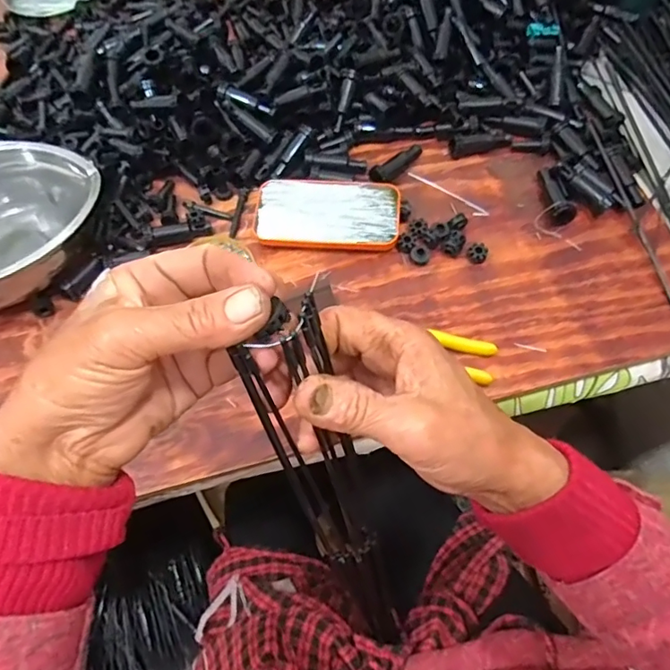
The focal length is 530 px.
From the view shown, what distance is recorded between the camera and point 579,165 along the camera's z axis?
54.9 centimetres

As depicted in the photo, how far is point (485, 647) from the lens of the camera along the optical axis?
47.5 centimetres

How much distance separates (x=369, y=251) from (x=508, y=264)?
13.8cm

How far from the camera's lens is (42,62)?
0.663 metres

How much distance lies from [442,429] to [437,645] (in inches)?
13.92

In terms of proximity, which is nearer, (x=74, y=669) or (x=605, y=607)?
(x=74, y=669)

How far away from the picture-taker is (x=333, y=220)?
0.528 m

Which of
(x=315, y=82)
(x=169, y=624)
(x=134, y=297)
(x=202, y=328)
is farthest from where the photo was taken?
(x=169, y=624)

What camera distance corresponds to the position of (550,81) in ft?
1.954

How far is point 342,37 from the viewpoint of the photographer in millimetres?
608

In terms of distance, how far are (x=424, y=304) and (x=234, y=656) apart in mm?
382

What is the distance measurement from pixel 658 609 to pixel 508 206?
1.291 ft

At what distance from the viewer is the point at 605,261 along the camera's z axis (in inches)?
19.85

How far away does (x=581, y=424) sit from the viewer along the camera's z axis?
3.690 feet

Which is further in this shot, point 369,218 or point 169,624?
point 169,624

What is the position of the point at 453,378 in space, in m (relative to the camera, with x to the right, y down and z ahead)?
(0.057, 0.021, 0.254)

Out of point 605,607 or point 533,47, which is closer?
point 605,607

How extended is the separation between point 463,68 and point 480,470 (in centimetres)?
52.7

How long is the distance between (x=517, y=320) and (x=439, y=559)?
11.05 inches

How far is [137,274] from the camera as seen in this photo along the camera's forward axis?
0.242 metres

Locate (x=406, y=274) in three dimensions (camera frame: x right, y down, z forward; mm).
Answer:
(69, -59, 512)

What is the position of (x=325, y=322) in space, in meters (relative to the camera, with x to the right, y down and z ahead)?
(-0.005, -0.006, 0.261)

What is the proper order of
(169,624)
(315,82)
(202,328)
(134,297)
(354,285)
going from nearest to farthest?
(202,328)
(134,297)
(354,285)
(315,82)
(169,624)
